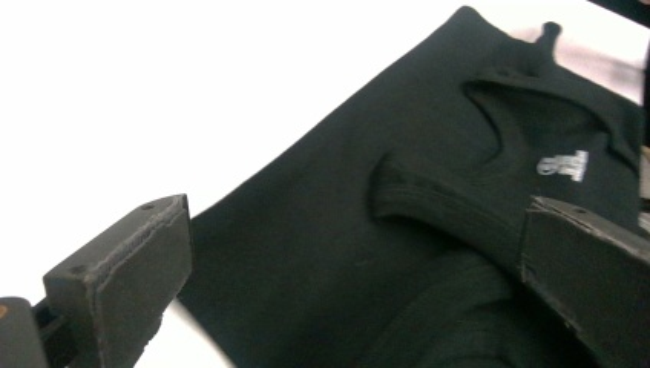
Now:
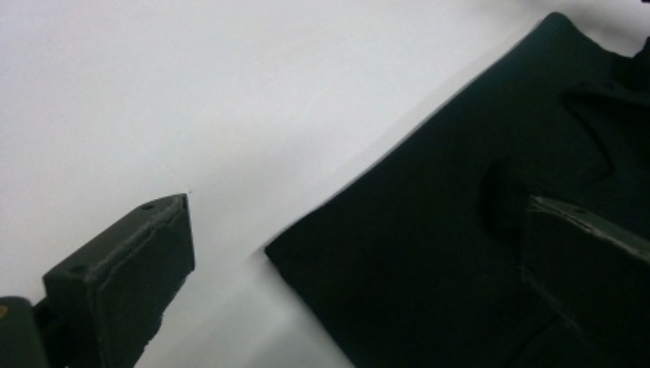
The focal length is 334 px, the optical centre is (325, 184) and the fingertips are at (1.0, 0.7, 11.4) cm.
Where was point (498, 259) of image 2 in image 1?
[379, 245]
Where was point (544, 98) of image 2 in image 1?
[445, 88]
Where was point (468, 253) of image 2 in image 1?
[350, 241]
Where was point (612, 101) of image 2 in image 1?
[504, 87]
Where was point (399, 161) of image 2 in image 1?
[290, 160]
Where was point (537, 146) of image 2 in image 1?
[431, 134]
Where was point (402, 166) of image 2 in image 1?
[293, 164]
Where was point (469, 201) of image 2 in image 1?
[357, 192]
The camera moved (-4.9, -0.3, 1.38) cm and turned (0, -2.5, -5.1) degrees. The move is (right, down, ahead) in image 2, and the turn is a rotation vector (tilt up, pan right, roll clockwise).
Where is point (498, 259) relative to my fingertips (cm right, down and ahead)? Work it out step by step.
Match in image 1: (379, 245)
Lens distortion: small
With the camera's turn undone = (379, 245) rotated by (0, 2.5, 5.1) degrees = (388, 251)
Parallax in x = 388 - 498 = -110 px
Pixels from centre = 388 - 325 = 63 px
Depth = (focal length × move right - pixels from centre × move ahead) / parallax = (334 × (-4.9) - 63 × 1.38) / (-110) = (-1636.6 - 86.94) / (-110) = -1723.54 / (-110) = 15.7 cm
Right of the camera = (x - centre x) × depth / focal length = (498 - 325) × 15.7 / 334 = 8.1 cm
Down from the camera = (y - centre y) × depth / focal length = (259 - 184) × 15.7 / 334 = 3.5 cm
From the fingertips = (right, down, depth) - fingertips = (8.1, 3.5, 15.7) - (1.0, 0.7, 11.4) = (7.1, 2.8, 4.3) cm
Would closing now pinch that exact spot? no
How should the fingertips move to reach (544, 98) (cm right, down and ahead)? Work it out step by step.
Match in image 1: (445, 88)
Lens distortion: small
With the camera's turn undone = (445, 88) rotated by (0, 2.5, 5.1) degrees = (470, 98)
Parallax in x = 470 - 544 = -74 px
Pixels from centre = 470 - 325 = 145 px
Depth = (focal length × move right - pixels from centre × move ahead) / parallax = (334 × (-4.9) - 145 × 1.38) / (-74) = (-1636.6 - 200.1) / (-74) = -1836.7 / (-74) = 24.8 cm
Right of the camera ≈ 16.5 cm
Down from the camera ≈ -6.4 cm
From the fingertips = (right, down, depth) - fingertips = (16.5, -6.4, 24.8) - (1.0, 0.7, 11.4) = (15.5, -7.1, 13.4) cm
Would closing now pinch that exact spot? no
